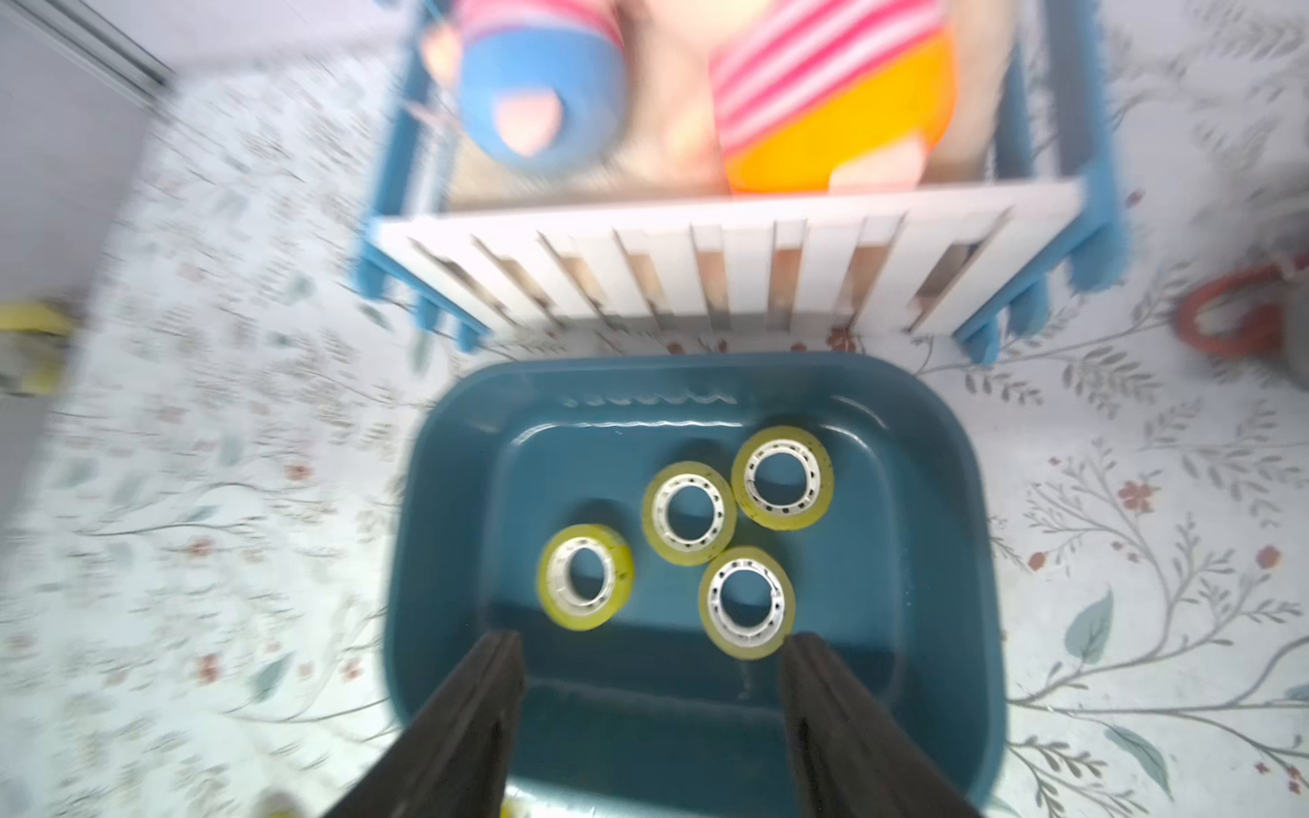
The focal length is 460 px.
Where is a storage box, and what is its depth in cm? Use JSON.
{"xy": [438, 566], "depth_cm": 23.3}
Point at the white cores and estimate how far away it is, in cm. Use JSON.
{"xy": [745, 602], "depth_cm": 23.5}
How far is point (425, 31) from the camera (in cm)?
23.9
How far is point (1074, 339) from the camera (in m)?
0.229
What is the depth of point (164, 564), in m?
0.328
